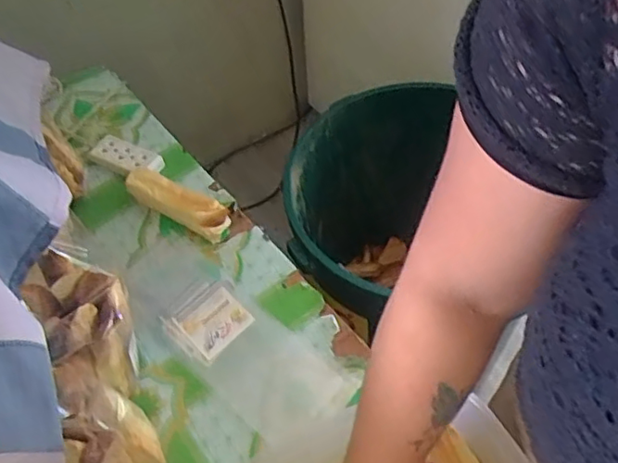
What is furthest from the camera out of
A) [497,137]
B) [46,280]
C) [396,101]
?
[396,101]

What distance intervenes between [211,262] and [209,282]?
1.25 inches

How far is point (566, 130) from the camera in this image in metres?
0.231

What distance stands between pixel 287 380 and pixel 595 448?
0.481 meters

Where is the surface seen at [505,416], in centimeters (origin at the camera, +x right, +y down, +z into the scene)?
(15.4, 14.5, 48.6)

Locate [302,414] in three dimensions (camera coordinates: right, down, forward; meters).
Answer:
(-0.007, 0.190, 0.641)

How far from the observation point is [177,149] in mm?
865

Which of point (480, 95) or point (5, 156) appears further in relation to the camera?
point (5, 156)

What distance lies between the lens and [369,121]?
105.1 cm

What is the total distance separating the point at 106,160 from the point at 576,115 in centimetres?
71.6

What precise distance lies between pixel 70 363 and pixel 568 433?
43.2 centimetres

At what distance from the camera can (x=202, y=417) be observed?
0.658m

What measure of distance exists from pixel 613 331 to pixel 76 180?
29.43 inches

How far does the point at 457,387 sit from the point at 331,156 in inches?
28.31

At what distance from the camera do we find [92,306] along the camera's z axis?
581 mm

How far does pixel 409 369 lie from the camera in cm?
38.0

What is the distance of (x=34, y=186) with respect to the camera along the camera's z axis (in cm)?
52.4

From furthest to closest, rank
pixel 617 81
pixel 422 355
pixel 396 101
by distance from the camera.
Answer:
pixel 396 101 > pixel 422 355 > pixel 617 81

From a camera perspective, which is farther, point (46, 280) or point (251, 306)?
point (251, 306)

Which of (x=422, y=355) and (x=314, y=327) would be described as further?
(x=314, y=327)

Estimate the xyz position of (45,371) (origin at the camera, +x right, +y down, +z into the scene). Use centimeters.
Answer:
(-18.6, 9.9, 43.3)

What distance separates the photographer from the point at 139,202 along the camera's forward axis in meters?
0.795

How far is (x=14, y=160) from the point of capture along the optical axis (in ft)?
1.744
